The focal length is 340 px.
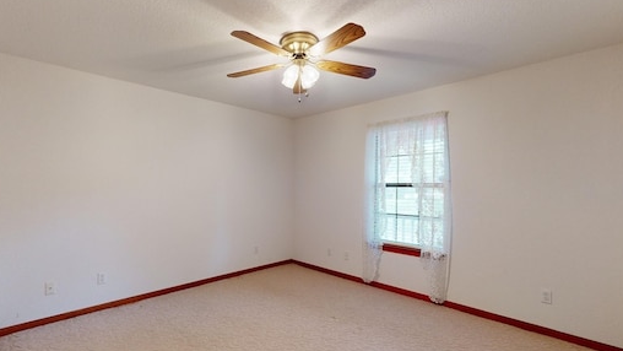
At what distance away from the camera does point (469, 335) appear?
2.96 m

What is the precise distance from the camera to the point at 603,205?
9.33 ft

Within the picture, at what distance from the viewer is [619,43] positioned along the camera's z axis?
2.77 meters

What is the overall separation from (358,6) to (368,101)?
2280 millimetres

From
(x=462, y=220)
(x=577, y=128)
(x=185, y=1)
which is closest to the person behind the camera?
(x=185, y=1)

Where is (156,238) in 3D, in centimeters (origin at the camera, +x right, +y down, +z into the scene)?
(-174, 71, 369)

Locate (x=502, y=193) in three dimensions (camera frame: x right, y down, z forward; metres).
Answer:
(1.78, 0.17, 3.36)

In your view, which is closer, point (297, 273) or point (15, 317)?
point (15, 317)

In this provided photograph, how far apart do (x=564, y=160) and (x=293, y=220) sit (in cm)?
343

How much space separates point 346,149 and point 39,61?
135 inches

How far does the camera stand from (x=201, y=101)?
4.15 metres

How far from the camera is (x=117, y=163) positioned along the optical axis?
338cm

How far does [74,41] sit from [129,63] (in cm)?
49

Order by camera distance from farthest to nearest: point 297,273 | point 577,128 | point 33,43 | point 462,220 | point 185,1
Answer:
point 297,273 > point 462,220 > point 577,128 > point 33,43 > point 185,1

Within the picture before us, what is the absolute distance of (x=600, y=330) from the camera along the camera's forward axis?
2.81 m

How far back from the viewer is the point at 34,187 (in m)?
2.83

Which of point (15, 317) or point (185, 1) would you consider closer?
point (185, 1)

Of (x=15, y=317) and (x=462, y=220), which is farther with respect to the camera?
(x=462, y=220)

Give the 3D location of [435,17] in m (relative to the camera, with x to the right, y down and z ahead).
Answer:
(0.78, -1.00, 2.28)

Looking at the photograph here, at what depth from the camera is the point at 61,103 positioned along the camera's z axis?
2995 mm

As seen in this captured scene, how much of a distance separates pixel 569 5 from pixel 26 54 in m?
3.92

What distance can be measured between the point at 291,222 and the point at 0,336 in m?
3.58

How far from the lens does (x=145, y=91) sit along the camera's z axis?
142 inches
